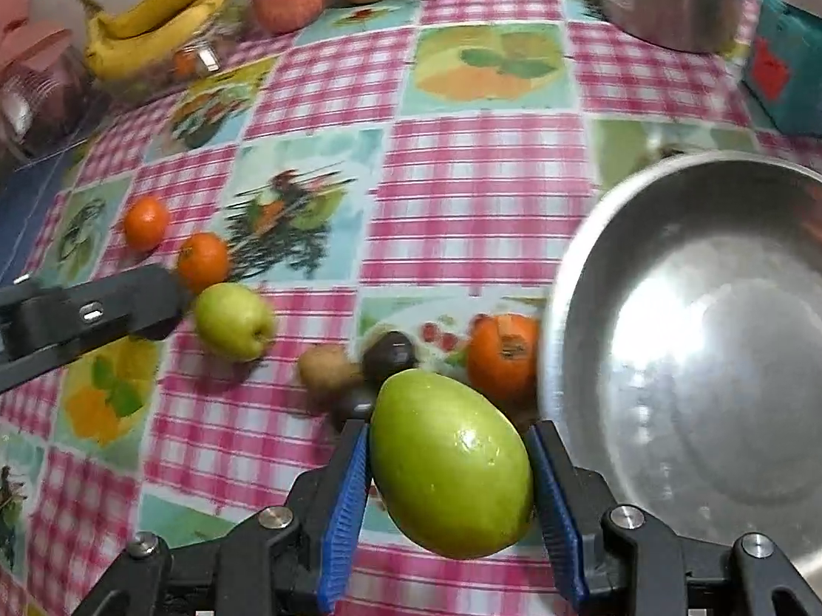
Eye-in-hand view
Can I get the width of the green fruit at (x=453, y=477) in cm?
roughly 3.7 cm

